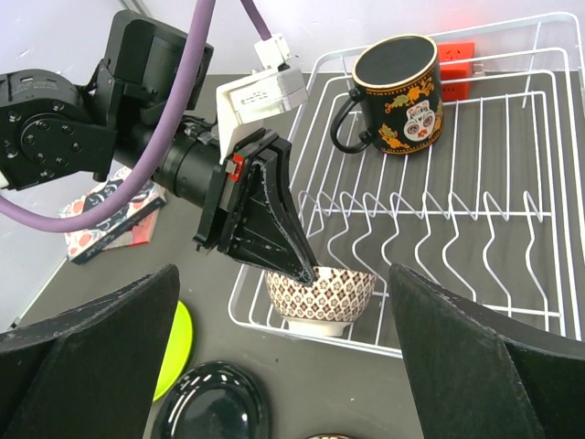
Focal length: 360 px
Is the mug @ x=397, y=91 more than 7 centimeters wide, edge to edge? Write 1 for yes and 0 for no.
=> 1
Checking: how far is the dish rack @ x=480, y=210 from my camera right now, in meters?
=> 0.43 meters
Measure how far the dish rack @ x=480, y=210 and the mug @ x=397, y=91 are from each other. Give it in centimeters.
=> 17 centimeters
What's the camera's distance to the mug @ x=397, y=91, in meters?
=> 0.41 meters
